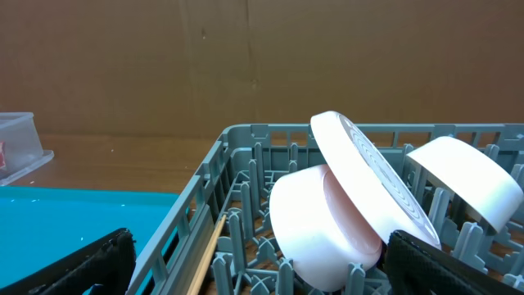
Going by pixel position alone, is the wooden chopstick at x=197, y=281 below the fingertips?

yep

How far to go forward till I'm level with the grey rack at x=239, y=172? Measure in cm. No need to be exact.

around 32cm

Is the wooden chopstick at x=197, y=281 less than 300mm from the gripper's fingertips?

yep

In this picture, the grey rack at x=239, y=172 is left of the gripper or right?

left

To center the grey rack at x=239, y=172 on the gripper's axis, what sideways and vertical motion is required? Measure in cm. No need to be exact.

left 4cm / down 16cm

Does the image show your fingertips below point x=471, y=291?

nope

